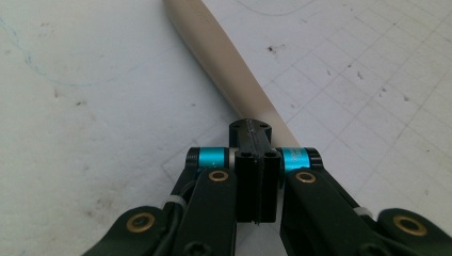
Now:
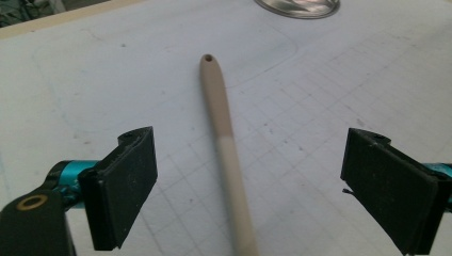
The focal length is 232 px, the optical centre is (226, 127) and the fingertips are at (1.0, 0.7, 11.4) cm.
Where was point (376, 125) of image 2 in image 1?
out of view
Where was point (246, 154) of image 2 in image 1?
[337, 109]
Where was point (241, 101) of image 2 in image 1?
[307, 34]
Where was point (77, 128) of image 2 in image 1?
[56, 80]
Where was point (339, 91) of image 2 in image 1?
[431, 19]
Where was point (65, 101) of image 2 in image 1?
[26, 36]
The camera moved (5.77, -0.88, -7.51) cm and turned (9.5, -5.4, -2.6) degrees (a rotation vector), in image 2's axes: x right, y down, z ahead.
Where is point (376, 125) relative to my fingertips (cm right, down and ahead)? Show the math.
Same point in image 1: out of view, so can't triangulate
Estimated depth ≈ 22.6 cm
Right of the camera ≈ 14.8 cm
Down from the camera ≈ -0.2 cm
Offset = (right, down, depth) − fingertips = (14.8, -0.2, 22.6) − (1.0, 0.7, 11.4) = (13.8, -0.9, 11.2) cm
Would the fingertips close on that exact spot? no
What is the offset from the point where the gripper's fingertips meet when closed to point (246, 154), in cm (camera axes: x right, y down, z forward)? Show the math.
Same point in image 1: (337, 109)
Lens distortion: small
Without the rotation = (337, 109) rotated by (-9.5, 5.4, 2.6) degrees = (365, 154)
Parallax in x = 365 − 246 = 119 px
Pixels from centre = 365 − 226 = 139 px
Depth = (focal length × move right − pixels from centre × move ahead) ÷ parallax = (232 × 5.77 − 139 × (-7.51)) ÷ 119 = (1338.64 − (-1043.89)) ÷ 119 = 2382.53 ÷ 119 = 20.0 cm
Right of the camera = (x − centre x) × depth ÷ focal length = (246 − 226) × 20.0 ÷ 232 = 1.7 cm
Down from the camera = (y − centre y) × depth ÷ focal length = (154 − 127) × 20.0 ÷ 232 = 2.3 cm
Offset = (right, down, depth) − fingertips = (1.7, 2.3, 20.0) − (1.0, 0.7, 11.4) = (0.7, 1.6, 8.6) cm
Would the fingertips close on that exact spot? no
